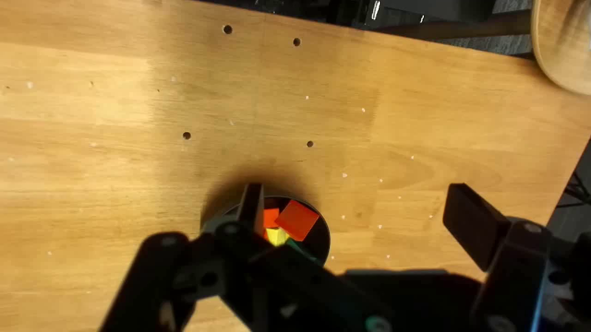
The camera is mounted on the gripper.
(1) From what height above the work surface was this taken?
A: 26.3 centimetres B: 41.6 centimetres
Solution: B
